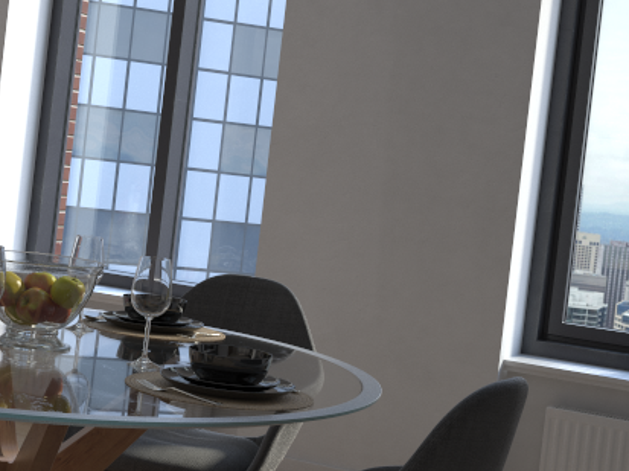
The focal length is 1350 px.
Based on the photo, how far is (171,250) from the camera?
19.6 feet

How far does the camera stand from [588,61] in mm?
5276

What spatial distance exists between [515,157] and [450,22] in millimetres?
564

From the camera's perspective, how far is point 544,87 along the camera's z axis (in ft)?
16.8

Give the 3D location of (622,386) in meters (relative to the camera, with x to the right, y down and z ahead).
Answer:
(1.09, 0.53, 4.90)

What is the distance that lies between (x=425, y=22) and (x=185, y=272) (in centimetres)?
164

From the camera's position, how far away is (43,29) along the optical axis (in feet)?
19.8

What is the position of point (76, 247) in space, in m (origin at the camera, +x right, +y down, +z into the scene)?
(-0.55, 0.03, 3.13)

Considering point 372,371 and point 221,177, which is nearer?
point 372,371

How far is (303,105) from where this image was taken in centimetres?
526

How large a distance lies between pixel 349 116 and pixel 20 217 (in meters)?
1.74

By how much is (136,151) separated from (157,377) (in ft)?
11.6

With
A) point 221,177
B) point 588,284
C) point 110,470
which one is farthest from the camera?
point 221,177

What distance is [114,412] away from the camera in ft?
7.28

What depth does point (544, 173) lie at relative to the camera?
5261 mm

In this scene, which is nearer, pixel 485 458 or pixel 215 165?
pixel 485 458

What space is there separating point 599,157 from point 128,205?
2.09m

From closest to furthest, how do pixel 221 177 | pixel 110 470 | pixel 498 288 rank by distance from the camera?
1. pixel 110 470
2. pixel 498 288
3. pixel 221 177

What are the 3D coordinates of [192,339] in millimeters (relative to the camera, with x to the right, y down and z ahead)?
(-292, 247, 3221)

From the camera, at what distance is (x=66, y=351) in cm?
280

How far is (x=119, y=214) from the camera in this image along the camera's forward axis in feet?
20.0

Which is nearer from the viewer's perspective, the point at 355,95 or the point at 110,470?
the point at 110,470

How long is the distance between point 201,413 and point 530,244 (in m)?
3.12
